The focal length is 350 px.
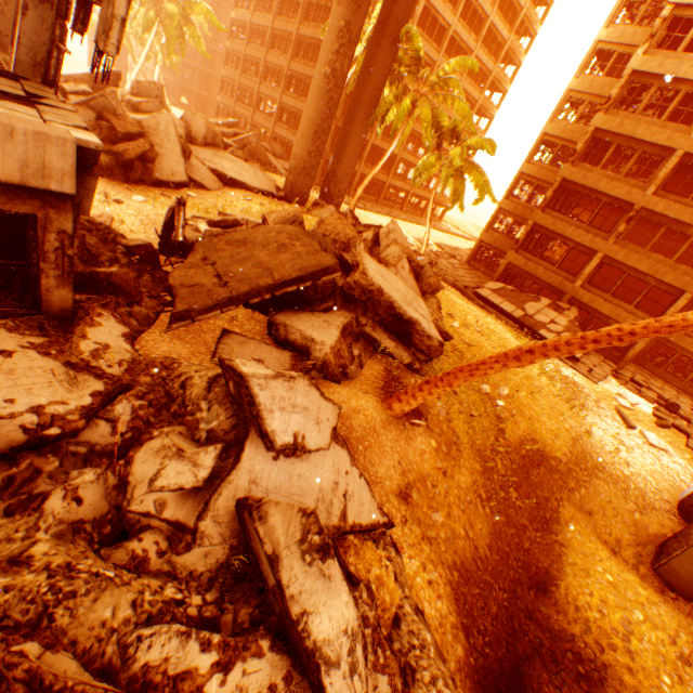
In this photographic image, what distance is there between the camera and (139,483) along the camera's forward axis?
4094 mm

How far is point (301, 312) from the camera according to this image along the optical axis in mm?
8461

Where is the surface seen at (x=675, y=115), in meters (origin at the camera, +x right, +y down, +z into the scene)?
(22.15, -15.59, 23.36)

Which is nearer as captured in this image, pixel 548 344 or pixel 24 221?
pixel 548 344

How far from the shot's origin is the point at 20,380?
4.15 metres

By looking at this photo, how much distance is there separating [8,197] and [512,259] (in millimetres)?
27002

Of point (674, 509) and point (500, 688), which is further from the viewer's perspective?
point (674, 509)

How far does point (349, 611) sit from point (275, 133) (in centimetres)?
4547

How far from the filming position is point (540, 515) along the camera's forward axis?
10836 millimetres

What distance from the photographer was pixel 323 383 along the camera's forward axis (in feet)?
23.9

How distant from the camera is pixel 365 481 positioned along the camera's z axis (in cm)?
549

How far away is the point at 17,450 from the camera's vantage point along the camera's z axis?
398cm

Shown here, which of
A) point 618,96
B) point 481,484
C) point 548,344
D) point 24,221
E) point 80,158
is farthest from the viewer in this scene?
point 618,96

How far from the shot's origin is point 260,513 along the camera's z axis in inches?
134

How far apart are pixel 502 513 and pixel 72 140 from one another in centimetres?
1164

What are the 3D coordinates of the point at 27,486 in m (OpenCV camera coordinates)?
(-3.49, 1.54, 3.80)

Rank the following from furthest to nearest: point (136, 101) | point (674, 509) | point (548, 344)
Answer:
point (136, 101), point (674, 509), point (548, 344)

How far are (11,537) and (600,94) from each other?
36.3 m

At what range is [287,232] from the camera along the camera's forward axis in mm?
8664

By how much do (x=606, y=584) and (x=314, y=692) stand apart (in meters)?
10.6

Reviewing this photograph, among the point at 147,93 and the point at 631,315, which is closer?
the point at 147,93

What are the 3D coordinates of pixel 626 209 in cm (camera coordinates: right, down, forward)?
(1680, -822, 2080)

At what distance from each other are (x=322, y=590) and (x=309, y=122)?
22002 mm
